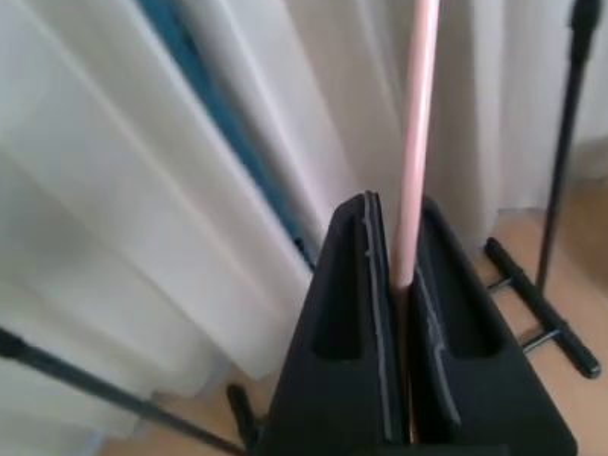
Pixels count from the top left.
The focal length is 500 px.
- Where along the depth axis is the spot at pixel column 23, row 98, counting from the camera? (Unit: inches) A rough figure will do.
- approximately 23 in
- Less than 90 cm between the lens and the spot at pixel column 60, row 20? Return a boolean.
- true
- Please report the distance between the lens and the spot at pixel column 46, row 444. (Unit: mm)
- approximately 1218 mm
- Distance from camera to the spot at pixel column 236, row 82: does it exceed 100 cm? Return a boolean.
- false
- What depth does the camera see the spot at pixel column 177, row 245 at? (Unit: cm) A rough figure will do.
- approximately 84 cm
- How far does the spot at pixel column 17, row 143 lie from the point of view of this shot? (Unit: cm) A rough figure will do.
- approximately 63 cm
